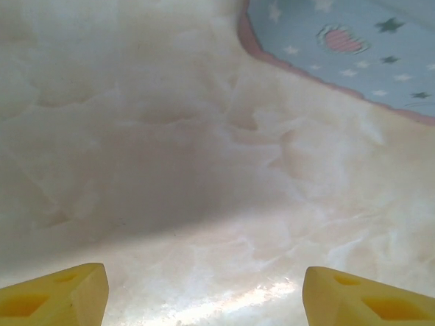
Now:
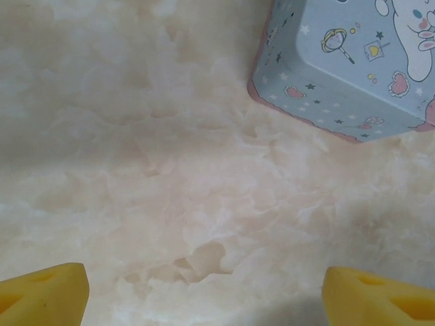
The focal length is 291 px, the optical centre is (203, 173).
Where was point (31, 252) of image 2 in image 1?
out of view
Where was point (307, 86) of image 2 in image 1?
[380, 25]
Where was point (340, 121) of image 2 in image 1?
[423, 96]
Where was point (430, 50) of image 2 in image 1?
out of view
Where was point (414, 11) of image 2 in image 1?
out of view
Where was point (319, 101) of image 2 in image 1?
[396, 60]
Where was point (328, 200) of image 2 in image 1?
[379, 228]
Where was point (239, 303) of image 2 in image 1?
out of view
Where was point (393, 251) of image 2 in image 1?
out of view
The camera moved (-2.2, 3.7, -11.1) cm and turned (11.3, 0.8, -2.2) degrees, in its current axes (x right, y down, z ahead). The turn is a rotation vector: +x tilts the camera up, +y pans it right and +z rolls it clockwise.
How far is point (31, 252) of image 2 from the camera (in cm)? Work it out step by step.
Match in image 1: out of view, so can't triangulate
Depth by eye: about 19.0 cm
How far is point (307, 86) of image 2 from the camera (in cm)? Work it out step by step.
Match in image 1: (380, 25)
Lens distortion: small
Corrected for the turn = (380, 25) rotated by (-11.3, -0.8, 2.2) degrees = (366, 98)
Disparity in x = 366 - 307 = 59 px
Pixels from centre = 366 - 203 = 163 px
Depth = (focal length * move right - pixels from centre * move ahead) / disparity = (291 * (-2.2) - 163 * (-11.1)) / 59 = (-640.2 - (-1809.3)) / 59 = 1169.1 / 59 = 19.8 cm
